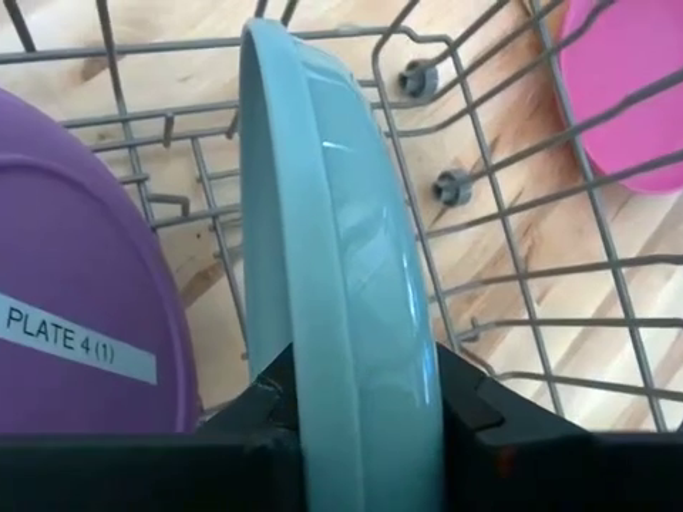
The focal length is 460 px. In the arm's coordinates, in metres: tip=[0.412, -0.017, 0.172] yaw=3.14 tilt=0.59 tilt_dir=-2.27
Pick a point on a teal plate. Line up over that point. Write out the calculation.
Teal plate: at (337, 270)
Spot straight below the gripper: (214, 320)
Offset right in the image: about -0.024 m (measured parallel to the ground, though from here the point appears right of the landing spot)
Offset up in the image: about 0.013 m
Image right, in the arm's axes = (cos(yaw), sin(yaw)) = (cos(3.14), sin(3.14)) = (-1.000, 0.002)
Image up, in the arm's axes = (-sin(yaw), cos(yaw)) = (-0.002, -1.000)
Move = offset right * image right + offset up * image up = -0.024 * (-1.000, 0.002) + 0.013 * (-0.002, -1.000) = (0.024, -0.013) m
New position = tip + move = (0.412, -0.017) + (0.024, -0.013) = (0.436, -0.030) m
Length of the move = sqrt(0.024^2 + (-0.013)^2) = 0.027 m
Already lined up (within 0.02 m)? 0.027 >= 0.02, so no
